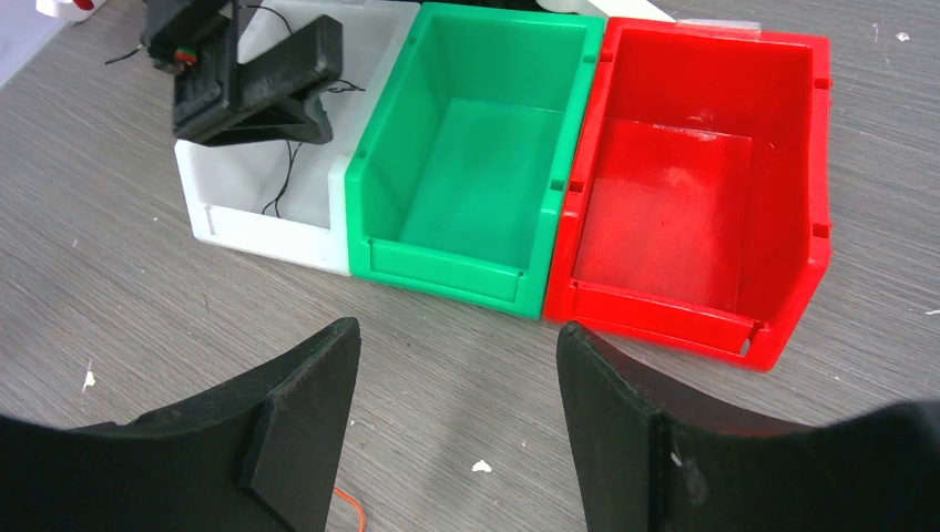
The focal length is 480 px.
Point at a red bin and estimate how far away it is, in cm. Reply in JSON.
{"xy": [690, 263], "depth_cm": 30.0}
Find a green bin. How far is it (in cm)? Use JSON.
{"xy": [458, 171], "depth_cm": 35.1}
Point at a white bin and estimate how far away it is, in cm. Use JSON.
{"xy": [233, 174], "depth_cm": 33.7}
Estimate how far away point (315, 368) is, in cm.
10.7
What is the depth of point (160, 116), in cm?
42.5
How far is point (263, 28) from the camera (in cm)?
33.3
